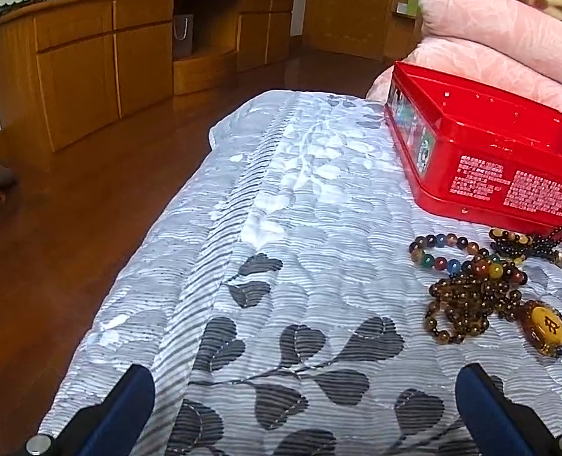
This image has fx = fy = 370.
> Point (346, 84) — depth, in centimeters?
248.3 centimeters, roughly.
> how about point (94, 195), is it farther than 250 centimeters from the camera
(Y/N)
N
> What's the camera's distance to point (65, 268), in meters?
Looks like 0.846 meters.
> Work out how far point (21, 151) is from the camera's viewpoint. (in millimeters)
Close to 1320 millimeters.
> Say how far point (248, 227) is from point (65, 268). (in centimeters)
That's roughly 84.4 centimeters.
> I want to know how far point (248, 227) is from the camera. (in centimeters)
The depth is 21.3 centimeters.
